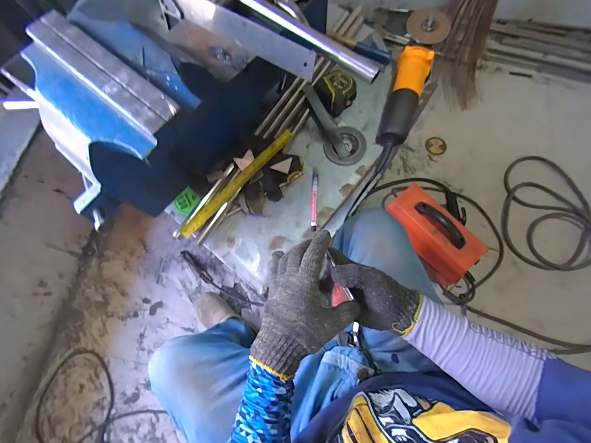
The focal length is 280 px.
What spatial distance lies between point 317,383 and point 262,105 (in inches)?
21.27

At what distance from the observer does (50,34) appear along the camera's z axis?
36.2 cm

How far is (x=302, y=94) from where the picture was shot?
0.605m

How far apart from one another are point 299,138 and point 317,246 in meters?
0.317

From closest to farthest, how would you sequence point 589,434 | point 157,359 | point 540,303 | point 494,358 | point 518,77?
point 589,434 < point 494,358 < point 157,359 < point 540,303 < point 518,77

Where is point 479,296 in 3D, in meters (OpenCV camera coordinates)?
(0.654, 0.265, 0.984)

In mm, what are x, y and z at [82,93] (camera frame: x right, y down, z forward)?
(-277, -166, 360)

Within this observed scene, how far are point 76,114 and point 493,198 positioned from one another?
1.367 m

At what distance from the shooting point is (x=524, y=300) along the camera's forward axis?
3.297 ft

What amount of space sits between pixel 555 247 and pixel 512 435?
3.867 ft

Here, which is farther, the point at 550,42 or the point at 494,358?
the point at 550,42

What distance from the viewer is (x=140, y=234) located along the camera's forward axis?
1119 mm

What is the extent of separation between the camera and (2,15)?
2.444ft

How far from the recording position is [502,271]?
1.029 m

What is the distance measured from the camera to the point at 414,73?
568 millimetres

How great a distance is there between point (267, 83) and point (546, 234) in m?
1.183

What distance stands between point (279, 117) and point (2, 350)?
1.098 meters

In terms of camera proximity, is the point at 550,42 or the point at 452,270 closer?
the point at 452,270

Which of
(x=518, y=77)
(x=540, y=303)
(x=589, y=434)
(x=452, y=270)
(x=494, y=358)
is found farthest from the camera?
(x=518, y=77)

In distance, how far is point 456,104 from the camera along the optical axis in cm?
126.4

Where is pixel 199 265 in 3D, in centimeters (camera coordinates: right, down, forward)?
(-36.5, 16.7, 105.8)

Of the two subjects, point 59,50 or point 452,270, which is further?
point 452,270

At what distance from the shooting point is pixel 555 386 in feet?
0.993
